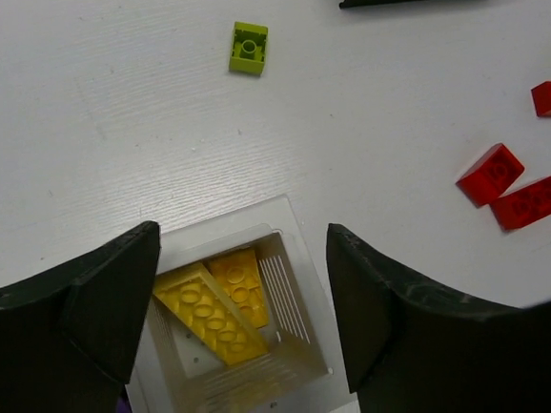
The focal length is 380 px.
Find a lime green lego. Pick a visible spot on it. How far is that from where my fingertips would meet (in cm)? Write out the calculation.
Where the fingertips would meet: at (241, 230), depth ≈ 14.9 cm
Lime green lego: at (248, 52), depth ≈ 33.6 cm
Forward = object depth - fingertip depth = 33.6 - 14.9 = 18.7 cm
Right of the fingertips ≈ -0.1 cm
Down from the fingertips ≈ -13.8 cm
Straight-line distance = √(forward² + right² + down²) = √(18.7² + (-0.1)² + (-13.8)²) = 23.2 cm
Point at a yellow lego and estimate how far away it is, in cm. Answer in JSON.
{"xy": [189, 291], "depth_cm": 22.1}
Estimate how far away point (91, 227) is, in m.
0.30
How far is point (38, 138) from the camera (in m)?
0.31
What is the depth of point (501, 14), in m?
0.42
